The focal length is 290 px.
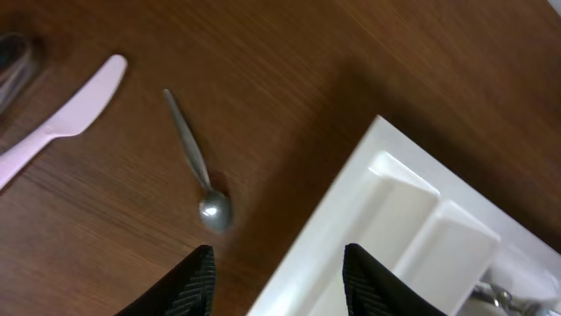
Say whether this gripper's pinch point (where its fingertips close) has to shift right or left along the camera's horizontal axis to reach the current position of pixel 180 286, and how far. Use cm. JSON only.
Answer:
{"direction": "left", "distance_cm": 2.3}

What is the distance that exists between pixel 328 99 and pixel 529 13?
9.18 inches

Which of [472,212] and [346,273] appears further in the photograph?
[472,212]

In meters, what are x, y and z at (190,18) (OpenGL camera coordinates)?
(-0.074, 0.114, -0.231)

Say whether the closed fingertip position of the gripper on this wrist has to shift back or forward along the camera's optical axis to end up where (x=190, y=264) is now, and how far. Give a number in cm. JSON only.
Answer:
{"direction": "back", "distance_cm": 1.8}

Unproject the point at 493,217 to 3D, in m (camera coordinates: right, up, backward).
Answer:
(0.195, -0.054, -0.258)

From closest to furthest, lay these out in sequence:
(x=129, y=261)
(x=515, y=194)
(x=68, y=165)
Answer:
(x=68, y=165)
(x=129, y=261)
(x=515, y=194)

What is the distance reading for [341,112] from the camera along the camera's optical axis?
0.267 metres

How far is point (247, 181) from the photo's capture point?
0.259 metres

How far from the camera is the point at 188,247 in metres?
0.257

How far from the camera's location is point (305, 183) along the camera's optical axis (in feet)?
0.885

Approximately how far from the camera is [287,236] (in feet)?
0.898

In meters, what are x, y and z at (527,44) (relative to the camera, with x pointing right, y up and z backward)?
(0.257, 0.120, -0.295)

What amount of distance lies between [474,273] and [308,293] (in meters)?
0.158

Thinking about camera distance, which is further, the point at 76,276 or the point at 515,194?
the point at 515,194

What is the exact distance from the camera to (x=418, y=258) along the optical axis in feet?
1.012

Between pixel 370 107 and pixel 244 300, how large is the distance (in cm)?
22.2

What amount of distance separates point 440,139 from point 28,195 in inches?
14.77

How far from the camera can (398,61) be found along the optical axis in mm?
271

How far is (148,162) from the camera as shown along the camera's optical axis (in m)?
0.240

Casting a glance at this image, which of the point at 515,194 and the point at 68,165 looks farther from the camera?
the point at 515,194

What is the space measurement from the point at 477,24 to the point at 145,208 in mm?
361

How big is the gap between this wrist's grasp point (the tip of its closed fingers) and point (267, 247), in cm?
18.4

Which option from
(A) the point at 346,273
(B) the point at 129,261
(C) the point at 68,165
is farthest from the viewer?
(B) the point at 129,261

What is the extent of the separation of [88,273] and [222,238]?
0.382 feet

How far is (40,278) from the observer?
0.236 metres

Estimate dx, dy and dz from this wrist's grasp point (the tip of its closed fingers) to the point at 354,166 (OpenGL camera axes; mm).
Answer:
(59, 28, -133)
